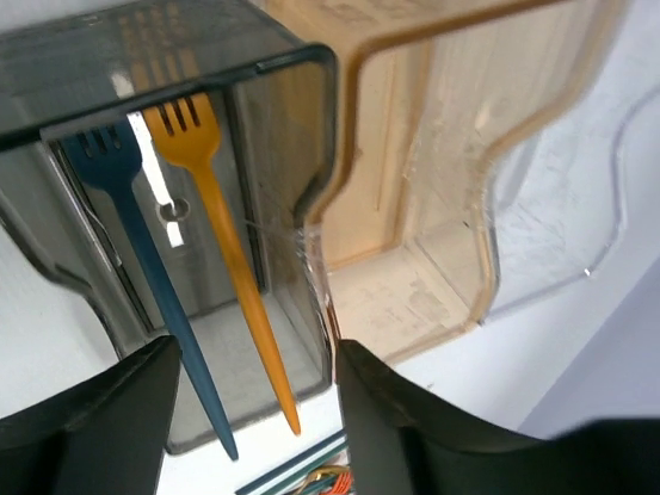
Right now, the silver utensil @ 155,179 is 7.6 centimeters from the gripper tips.
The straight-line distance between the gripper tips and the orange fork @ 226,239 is 4.3 centimeters.
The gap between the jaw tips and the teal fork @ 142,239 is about 5.4 centimeters.
